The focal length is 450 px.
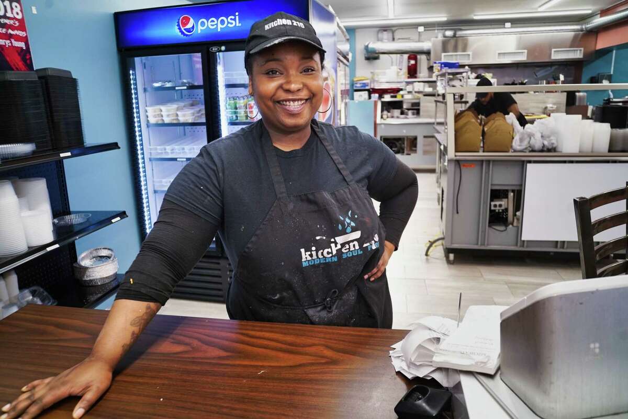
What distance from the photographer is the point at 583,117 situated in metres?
6.88

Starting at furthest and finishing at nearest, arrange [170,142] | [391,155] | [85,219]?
[170,142], [85,219], [391,155]

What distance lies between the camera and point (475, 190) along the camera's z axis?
4301 millimetres

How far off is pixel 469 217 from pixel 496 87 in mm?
1232

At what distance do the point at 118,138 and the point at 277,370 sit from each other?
10.5 feet

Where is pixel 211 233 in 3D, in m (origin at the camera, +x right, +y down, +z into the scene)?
(-0.32, 0.08, 1.41)

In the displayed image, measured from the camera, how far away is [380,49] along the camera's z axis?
11.8m

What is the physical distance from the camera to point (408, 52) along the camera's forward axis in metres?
11.8

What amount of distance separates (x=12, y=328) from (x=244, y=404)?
0.88m

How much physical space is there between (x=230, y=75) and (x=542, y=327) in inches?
147

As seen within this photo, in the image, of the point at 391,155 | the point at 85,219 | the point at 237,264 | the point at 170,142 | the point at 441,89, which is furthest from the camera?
the point at 441,89

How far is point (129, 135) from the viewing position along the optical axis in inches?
153

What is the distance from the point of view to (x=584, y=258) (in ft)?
5.56

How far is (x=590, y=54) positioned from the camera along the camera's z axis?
10.8 metres

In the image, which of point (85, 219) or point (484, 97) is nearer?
point (85, 219)

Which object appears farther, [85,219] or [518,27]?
[518,27]

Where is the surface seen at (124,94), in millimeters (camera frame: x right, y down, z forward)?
(-1612, -978, 3791)

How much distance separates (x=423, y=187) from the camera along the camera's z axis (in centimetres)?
777

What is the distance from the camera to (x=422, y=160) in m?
9.10

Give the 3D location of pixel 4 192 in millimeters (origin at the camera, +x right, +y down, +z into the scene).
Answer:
(-1450, -81, 2090)

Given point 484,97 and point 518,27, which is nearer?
point 484,97

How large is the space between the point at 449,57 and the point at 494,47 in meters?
1.20

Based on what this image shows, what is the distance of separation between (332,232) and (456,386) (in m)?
0.64
